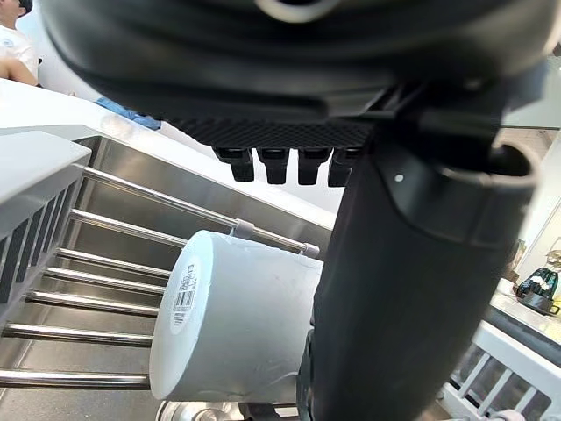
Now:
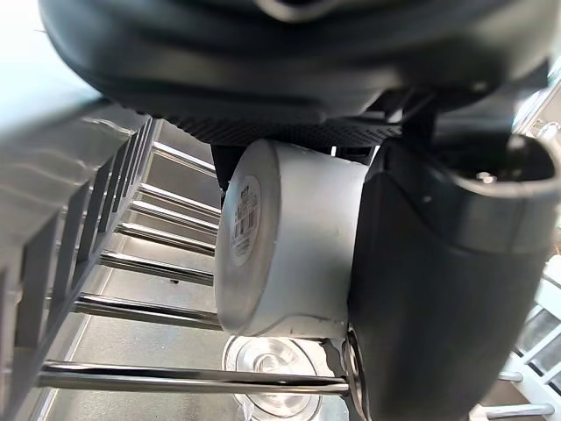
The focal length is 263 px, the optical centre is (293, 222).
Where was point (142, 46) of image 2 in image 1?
on the gripper
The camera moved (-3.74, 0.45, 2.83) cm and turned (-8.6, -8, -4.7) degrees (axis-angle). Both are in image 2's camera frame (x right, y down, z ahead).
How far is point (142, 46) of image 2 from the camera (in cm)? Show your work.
Same point in image 1: it moves with the camera, so can't triangulate
Depth by eye ≈ 4.1 cm
